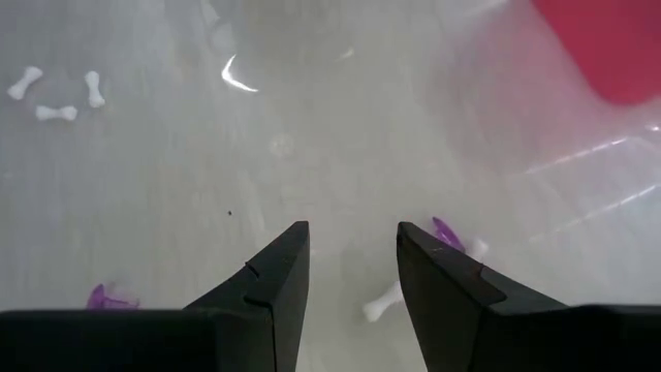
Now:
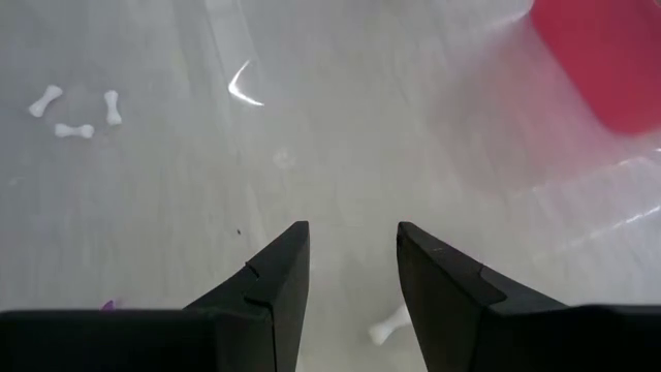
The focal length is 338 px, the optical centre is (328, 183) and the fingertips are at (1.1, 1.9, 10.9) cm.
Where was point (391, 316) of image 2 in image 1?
[385, 294]
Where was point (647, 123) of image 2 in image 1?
[645, 93]
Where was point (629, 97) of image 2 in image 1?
[627, 65]
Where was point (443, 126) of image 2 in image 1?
[438, 104]
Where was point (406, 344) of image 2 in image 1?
[400, 321]
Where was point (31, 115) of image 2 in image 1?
[11, 97]
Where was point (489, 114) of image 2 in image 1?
[484, 90]
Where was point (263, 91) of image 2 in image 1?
[256, 77]
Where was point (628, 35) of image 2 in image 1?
out of view
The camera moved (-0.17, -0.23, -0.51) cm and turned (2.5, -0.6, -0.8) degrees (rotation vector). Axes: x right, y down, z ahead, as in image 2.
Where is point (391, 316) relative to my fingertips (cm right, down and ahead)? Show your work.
Same point in image 1: (385, 294)
Lens distortion: small
Corrected for the turn = (385, 294) rotated by (-2.5, 0.6, 0.8) degrees = (388, 312)
Parallax in y = 312 - 316 = -4 px, too small to triangulate
Depth ≈ 17.7 cm
Right of the camera = (x - centre x) * depth / focal length = (391 - 328) * 17.7 / 338 = 3.3 cm
Down from the camera = (y - centre y) * depth / focal length = (316 - 183) * 17.7 / 338 = 7.0 cm
Offset = (right, down, depth) - fingertips = (3.3, 7.0, 17.7) - (1.1, 1.9, 10.9) = (2.2, 5.1, 6.8) cm
If I closed now, would that point be between the fingertips? no
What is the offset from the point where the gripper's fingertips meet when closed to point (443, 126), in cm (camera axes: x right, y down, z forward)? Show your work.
Same point in image 1: (438, 104)
Lens distortion: small
Corrected for the turn = (438, 104) rotated by (-2.5, 0.6, 0.8) degrees = (442, 121)
Parallax in y = 121 - 126 = -5 px, too small to triangulate
Depth ≈ 20.8 cm
Right of the camera = (x - centre x) * depth / focal length = (443 - 328) * 20.8 / 338 = 7.1 cm
Down from the camera = (y - centre y) * depth / focal length = (126 - 183) * 20.8 / 338 = -3.5 cm
Offset = (right, down, depth) - fingertips = (7.1, -3.5, 20.8) - (1.1, 1.9, 10.9) = (6.0, -5.4, 9.9) cm
If I closed now, would that point be between the fingertips? no
